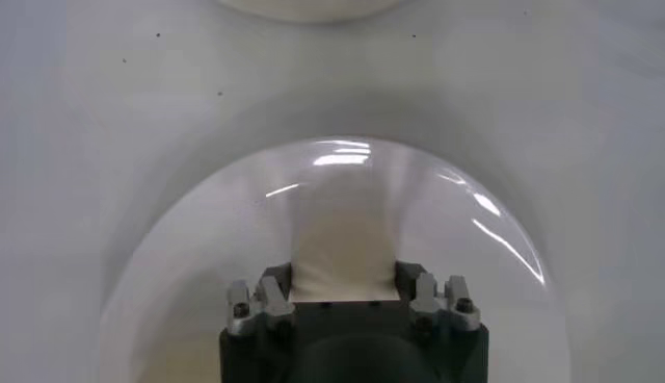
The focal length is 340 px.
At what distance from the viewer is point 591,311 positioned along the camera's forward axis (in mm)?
274

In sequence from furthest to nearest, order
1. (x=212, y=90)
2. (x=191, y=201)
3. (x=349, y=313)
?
(x=212, y=90)
(x=191, y=201)
(x=349, y=313)

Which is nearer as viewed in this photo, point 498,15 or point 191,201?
point 191,201

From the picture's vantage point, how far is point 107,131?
243mm

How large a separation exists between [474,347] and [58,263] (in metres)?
0.27

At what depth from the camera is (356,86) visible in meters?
0.26

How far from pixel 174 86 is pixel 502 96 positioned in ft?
0.83

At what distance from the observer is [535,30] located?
0.920 ft

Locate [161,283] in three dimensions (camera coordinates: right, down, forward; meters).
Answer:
(-0.115, 0.057, 0.226)

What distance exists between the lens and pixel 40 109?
0.24 m

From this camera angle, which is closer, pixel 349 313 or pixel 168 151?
pixel 349 313

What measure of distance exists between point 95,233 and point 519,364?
32.6 centimetres

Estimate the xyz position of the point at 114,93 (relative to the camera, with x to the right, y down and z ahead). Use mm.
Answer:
(-159, -75, 245)

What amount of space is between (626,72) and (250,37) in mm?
312

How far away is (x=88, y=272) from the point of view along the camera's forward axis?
0.778 ft

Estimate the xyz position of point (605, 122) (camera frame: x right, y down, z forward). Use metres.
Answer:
(0.226, -0.063, 0.283)

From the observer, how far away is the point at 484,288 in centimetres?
25.9

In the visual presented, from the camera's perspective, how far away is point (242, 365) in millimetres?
133

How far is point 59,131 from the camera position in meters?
0.24

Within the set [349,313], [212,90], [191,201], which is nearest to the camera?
[349,313]

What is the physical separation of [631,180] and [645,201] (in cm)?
2.1

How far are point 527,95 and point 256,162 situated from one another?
0.22 m
